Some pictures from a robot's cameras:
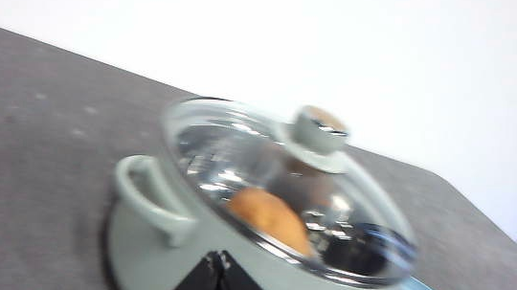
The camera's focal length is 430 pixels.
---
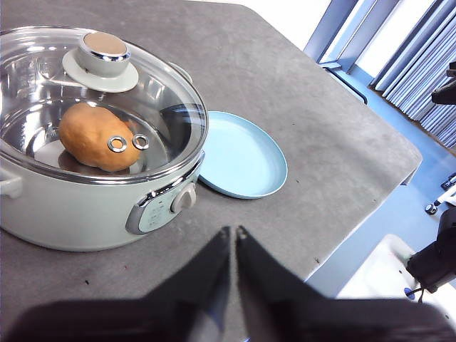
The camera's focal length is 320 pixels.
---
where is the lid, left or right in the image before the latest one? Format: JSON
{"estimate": "right"}
